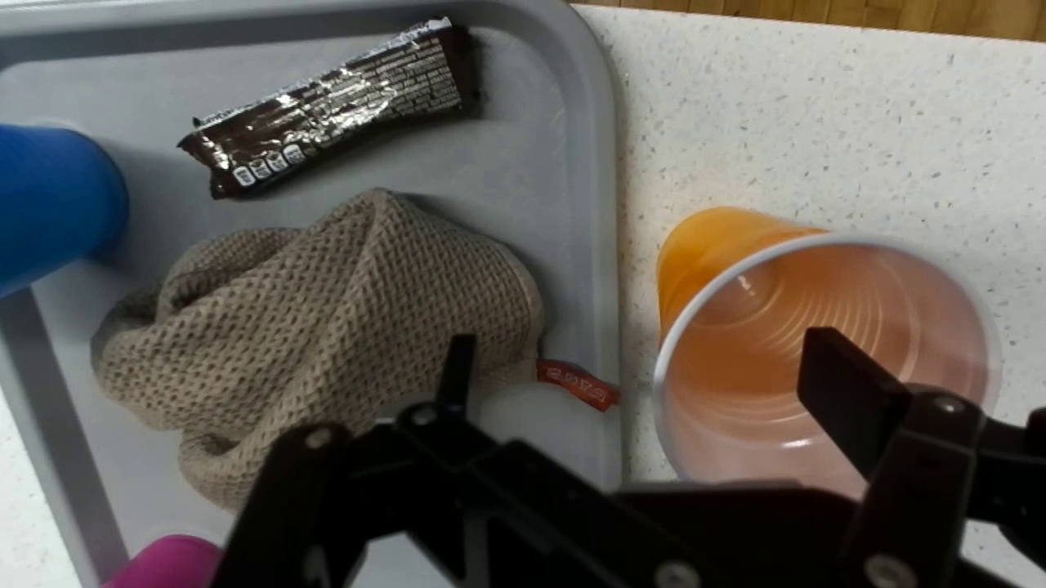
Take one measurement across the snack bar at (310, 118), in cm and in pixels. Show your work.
True size ~ 12.1 cm
Opposite edges: (200, 162), (472, 54)
Size in pixels = sqrt((472 - 200)**2 + (162 - 54)**2) = 293 px
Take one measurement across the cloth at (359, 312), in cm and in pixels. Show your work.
True size ~ 16.1 cm
Opposite edges: (134, 415), (508, 246)
Size in pixels = sqrt((508 - 134)**2 + (415 - 246)**2) = 410 px
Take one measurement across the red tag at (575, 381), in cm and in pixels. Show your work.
True size ~ 4.4 cm
Opposite edges: (537, 363), (617, 402)
Size in pixels = sqrt((617 - 537)**2 + (402 - 363)**2) = 89 px
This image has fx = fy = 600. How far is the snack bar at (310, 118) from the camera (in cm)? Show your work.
Depth = focal length * true size / size in pixels = 600 * 12.1 / 293 = 24.8 cm
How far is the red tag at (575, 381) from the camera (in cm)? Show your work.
Depth = focal length * true size / size in pixels = 600 * 4.4 / 89 = 29.7 cm
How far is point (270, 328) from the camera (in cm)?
21.3
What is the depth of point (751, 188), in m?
0.263
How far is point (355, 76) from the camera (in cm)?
22.7
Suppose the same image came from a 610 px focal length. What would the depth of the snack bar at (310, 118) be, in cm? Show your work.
Depth = focal length * true size / size in pixels = 610 * 12.1 / 293 = 25.2 cm
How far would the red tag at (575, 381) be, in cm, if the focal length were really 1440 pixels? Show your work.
Depth = focal length * true size / size in pixels = 1440 * 4.4 / 89 = 71.2 cm
